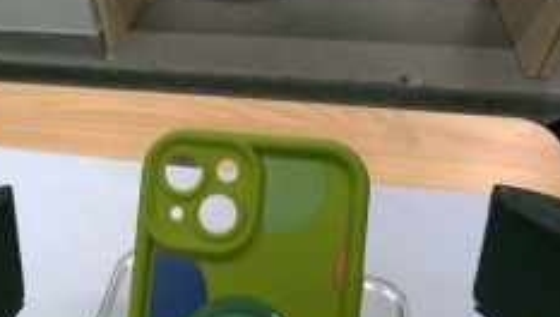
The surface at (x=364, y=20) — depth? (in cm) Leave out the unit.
170.2
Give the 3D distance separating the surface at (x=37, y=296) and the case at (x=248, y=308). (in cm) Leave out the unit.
13.6
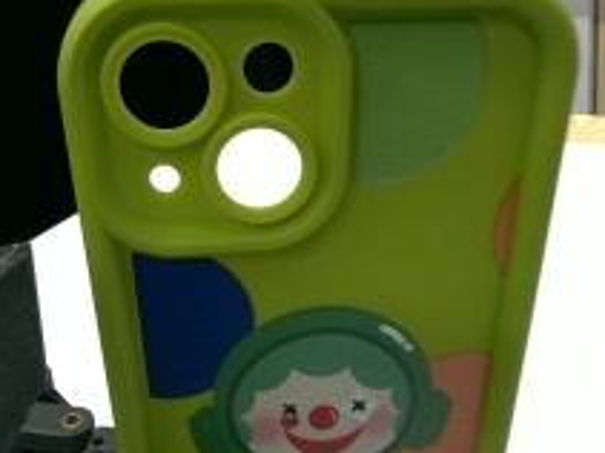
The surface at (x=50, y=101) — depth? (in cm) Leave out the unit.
138.0
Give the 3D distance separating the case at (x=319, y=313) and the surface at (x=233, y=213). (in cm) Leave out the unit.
2.0
